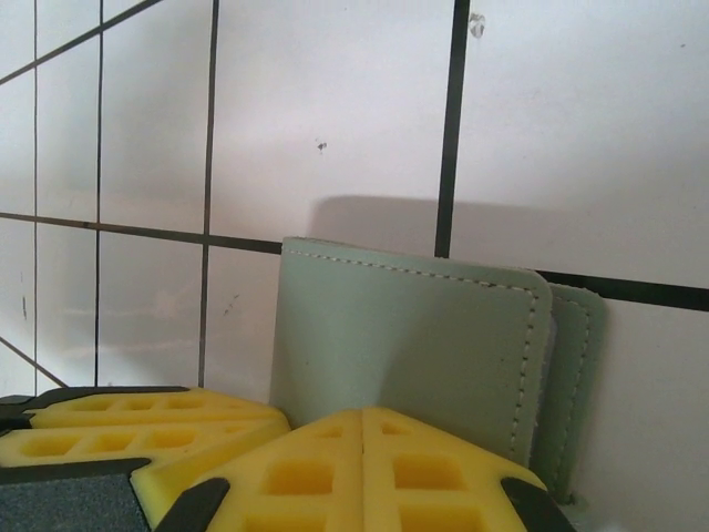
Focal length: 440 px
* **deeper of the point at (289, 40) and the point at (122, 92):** The point at (122, 92).
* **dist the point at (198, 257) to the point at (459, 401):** 12 centimeters.
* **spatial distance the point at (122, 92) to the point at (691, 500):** 25 centimeters.
